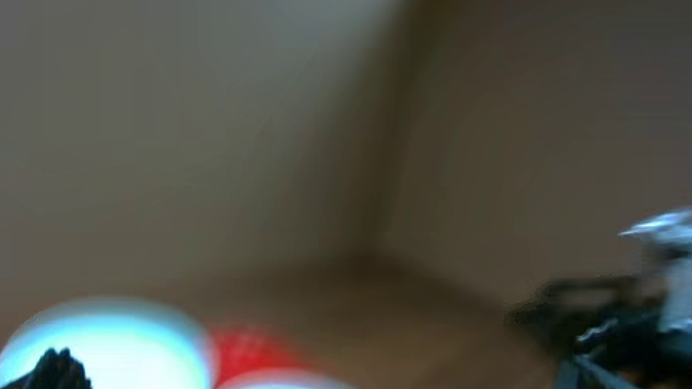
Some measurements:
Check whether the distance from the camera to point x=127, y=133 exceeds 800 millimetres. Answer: Nope
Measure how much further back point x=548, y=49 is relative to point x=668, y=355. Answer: 503 millimetres
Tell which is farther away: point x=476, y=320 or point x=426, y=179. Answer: Point x=426, y=179
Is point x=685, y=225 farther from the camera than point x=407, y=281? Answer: Nope
